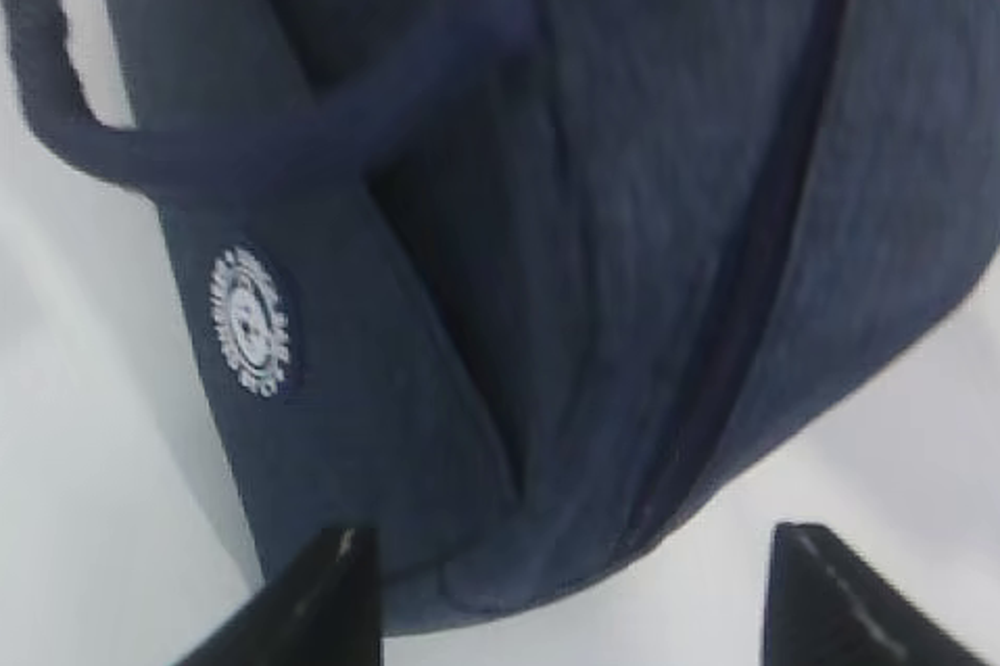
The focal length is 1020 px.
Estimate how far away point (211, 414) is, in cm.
31.3
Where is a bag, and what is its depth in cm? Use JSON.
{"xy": [558, 174], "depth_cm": 15.3}
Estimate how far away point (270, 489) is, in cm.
26.9
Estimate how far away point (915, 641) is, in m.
0.09
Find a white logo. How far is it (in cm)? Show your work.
Position in the image: (251, 320)
Edges: (228, 252), (275, 393)
Span in the image = √((275 − 228)² + (393 − 252)²) = 149 px
Physical span ≈ 3.6 cm
Distance = focal length × physical span ÷ span in the image = 1020 × 3.6 ÷ 149 = 24.6 cm
